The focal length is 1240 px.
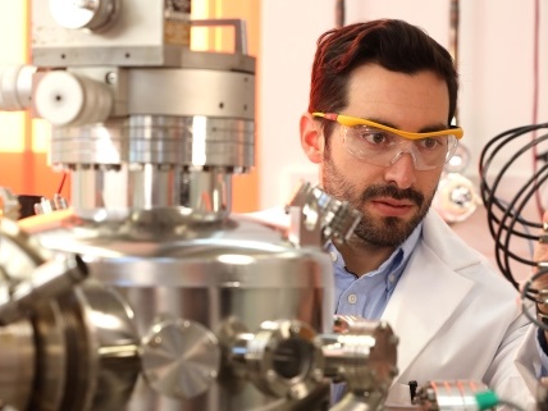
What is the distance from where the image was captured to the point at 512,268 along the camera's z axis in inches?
110

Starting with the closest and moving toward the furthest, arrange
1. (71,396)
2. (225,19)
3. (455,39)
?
(71,396) → (225,19) → (455,39)

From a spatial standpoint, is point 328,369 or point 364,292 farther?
point 364,292

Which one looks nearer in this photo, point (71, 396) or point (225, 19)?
point (71, 396)

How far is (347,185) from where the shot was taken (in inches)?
76.3

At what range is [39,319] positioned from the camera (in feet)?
2.13

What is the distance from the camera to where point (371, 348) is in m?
0.76

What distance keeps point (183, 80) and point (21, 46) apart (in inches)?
88.7

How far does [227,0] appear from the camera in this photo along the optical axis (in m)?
2.92

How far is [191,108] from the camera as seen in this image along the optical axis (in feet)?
2.50

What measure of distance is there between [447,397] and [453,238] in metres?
1.22

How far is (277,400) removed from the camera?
74cm

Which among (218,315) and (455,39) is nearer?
(218,315)

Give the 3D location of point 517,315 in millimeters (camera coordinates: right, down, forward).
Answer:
(378, 171, 1913)

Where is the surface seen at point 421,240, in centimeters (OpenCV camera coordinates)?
(24, 6, 199)

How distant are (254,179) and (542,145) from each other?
0.68 metres

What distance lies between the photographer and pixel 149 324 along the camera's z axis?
2.33 feet

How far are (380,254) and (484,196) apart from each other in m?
0.81

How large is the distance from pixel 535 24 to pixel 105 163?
2.26m

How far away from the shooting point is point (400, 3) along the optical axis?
9.48 feet

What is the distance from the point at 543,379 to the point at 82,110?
39 centimetres

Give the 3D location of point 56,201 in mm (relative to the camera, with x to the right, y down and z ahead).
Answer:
(-186, -3, 1070)

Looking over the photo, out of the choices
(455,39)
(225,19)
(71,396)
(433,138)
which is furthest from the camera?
(455,39)
